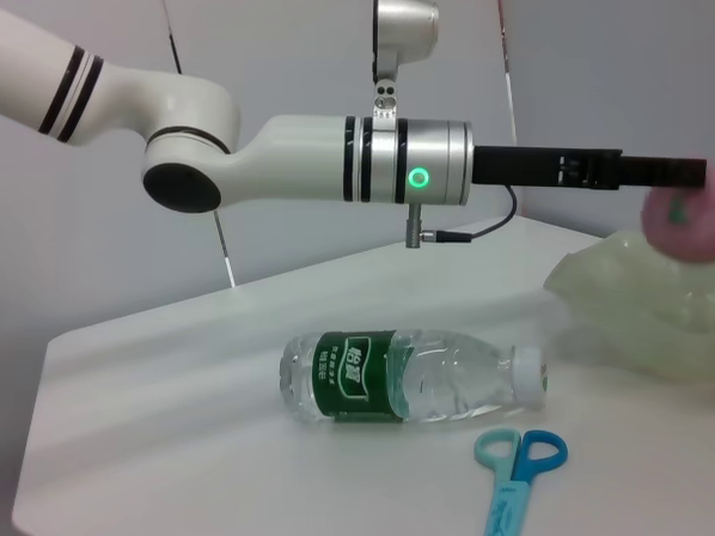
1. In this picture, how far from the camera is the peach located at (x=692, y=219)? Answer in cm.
43.5cm.
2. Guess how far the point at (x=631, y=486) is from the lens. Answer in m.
0.388m.
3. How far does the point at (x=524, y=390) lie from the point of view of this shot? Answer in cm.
46.1cm.
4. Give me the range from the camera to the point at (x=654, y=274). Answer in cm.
55.9cm.
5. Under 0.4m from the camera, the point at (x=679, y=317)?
No.
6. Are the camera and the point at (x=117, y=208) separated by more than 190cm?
No.
